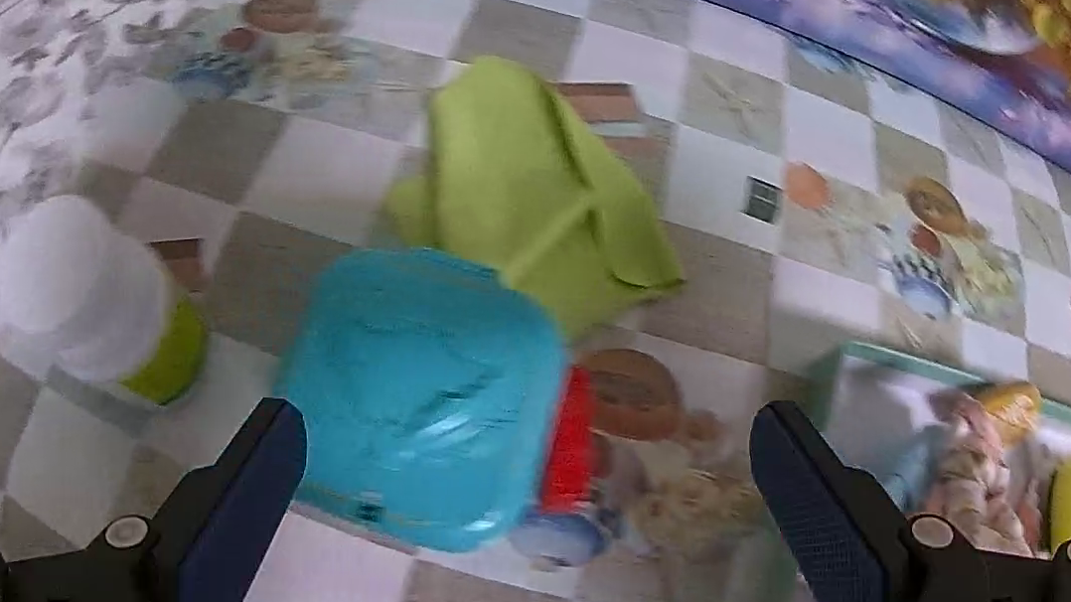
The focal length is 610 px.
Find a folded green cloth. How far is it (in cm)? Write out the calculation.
Location: (542, 180)
Edges: (426, 134), (682, 282)
Size in pixels = sqrt((682 - 426)^2 + (282 - 134)^2) = 296 px
Actual size ≈ 14.4 cm
Depth = focal length * actual size / size in pixels = 610 * 14.4 / 296 = 29.7 cm
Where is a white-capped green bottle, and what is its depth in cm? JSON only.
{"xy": [100, 299], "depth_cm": 15.6}
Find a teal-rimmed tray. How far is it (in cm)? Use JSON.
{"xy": [965, 378], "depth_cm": 24.1}
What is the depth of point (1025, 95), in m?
0.34
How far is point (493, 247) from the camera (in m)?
0.27
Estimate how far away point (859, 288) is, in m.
0.29
